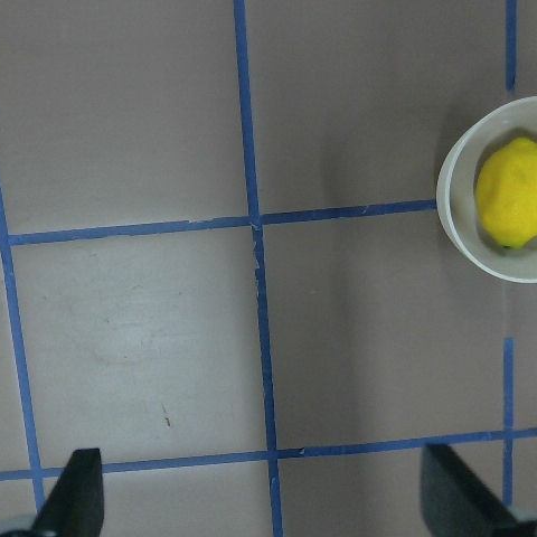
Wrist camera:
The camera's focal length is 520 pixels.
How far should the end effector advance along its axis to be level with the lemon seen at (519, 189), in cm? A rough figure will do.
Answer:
28 centimeters
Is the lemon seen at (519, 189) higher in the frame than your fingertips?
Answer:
Yes
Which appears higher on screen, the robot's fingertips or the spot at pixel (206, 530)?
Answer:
The robot's fingertips
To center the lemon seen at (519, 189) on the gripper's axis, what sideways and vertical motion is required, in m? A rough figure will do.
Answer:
Right by 0.24 meters; up by 0.09 meters
